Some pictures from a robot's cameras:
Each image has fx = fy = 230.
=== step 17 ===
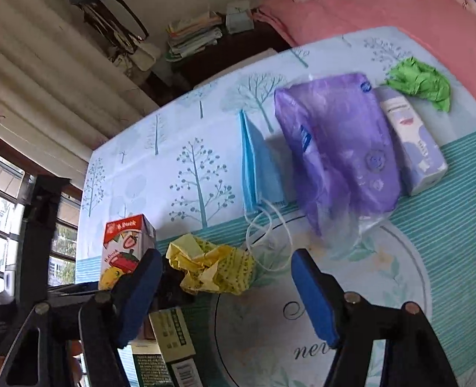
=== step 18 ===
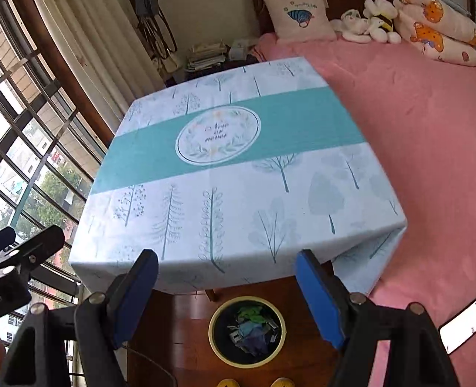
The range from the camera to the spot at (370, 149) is 14.7 in.
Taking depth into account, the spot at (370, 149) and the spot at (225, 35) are 56.7 in apart.
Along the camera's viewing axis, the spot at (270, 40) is 44.5 in out.
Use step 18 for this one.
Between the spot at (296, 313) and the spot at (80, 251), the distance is 31.2 in.
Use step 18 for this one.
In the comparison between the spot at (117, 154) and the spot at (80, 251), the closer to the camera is the spot at (80, 251).
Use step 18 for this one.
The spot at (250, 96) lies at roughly 22.2 in from the camera.
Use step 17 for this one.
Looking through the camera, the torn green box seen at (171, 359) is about 5.5 in away.
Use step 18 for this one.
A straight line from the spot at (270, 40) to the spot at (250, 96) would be 34.9 in long.
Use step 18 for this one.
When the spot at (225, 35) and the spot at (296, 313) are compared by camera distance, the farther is the spot at (225, 35).
